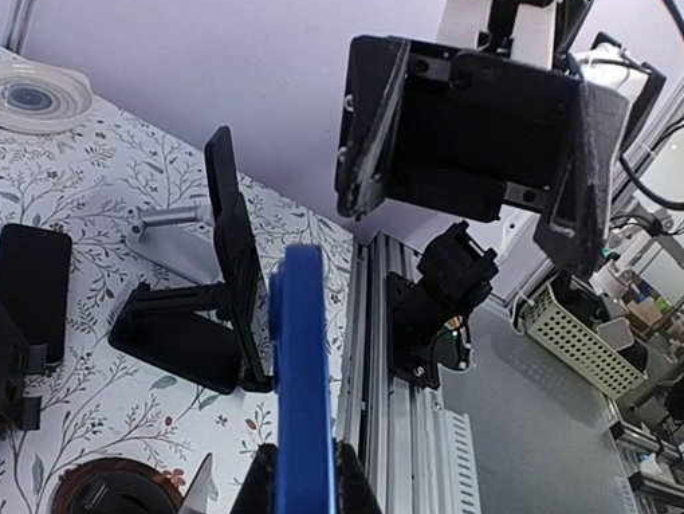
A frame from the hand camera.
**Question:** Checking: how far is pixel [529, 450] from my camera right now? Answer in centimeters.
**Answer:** 52.5 cm

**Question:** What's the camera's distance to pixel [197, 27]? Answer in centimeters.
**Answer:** 59.4 cm

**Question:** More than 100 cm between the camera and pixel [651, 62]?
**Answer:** No

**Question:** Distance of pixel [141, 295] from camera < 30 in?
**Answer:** Yes

